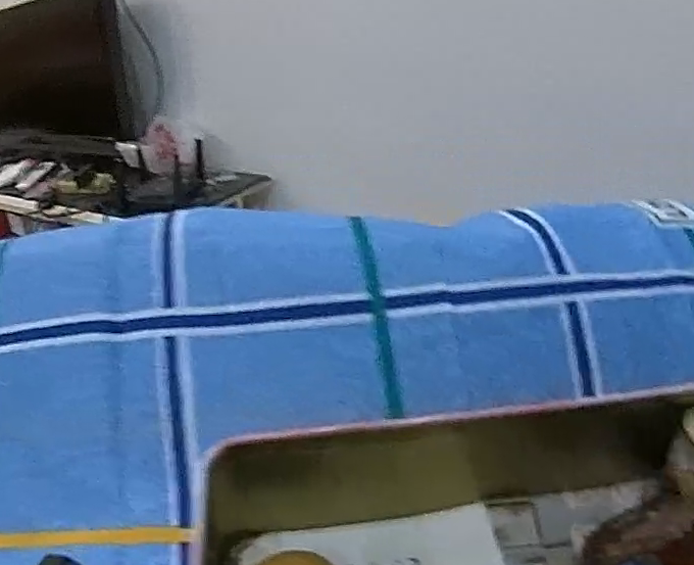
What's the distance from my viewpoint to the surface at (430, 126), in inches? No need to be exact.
about 50 in
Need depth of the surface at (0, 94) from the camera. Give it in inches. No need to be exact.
about 70 in
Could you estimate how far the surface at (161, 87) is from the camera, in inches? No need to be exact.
about 64 in
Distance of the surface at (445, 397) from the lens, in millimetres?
about 223 mm
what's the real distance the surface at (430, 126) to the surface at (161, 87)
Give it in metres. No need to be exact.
about 0.79 m
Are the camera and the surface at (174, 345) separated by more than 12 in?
nope
